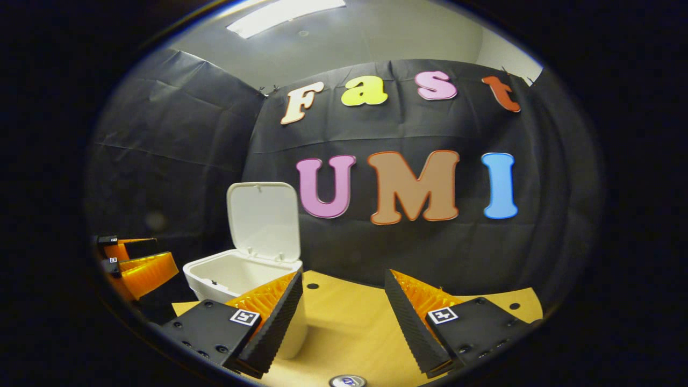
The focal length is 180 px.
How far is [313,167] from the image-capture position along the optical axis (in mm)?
778

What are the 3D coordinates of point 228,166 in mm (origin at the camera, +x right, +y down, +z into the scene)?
(-688, -309, 917)

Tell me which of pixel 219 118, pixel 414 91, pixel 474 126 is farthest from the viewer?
pixel 219 118

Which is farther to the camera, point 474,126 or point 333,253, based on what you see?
point 333,253

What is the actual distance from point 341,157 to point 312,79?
0.681 meters

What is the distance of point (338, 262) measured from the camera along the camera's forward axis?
772mm

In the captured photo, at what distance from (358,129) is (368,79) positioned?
0.370 metres

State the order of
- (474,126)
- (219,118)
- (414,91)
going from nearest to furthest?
(474,126), (414,91), (219,118)

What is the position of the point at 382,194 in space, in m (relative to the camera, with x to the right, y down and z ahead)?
(0.169, -0.070, 0.671)

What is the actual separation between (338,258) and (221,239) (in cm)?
76.1

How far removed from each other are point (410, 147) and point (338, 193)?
370 mm

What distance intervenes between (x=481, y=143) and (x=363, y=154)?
0.504m

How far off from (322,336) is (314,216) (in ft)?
1.910

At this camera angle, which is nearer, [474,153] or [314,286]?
[474,153]

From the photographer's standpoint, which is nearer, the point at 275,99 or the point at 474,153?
the point at 474,153

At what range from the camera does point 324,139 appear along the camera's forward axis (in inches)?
30.33

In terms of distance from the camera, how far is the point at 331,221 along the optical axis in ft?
2.556

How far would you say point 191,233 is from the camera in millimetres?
878

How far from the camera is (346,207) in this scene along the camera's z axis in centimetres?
74.2

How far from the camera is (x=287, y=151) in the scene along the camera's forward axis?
0.846m

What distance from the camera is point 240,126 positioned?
891 millimetres

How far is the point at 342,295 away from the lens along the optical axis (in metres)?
0.612

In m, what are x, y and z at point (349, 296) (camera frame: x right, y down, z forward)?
(0.037, 0.377, 0.604)
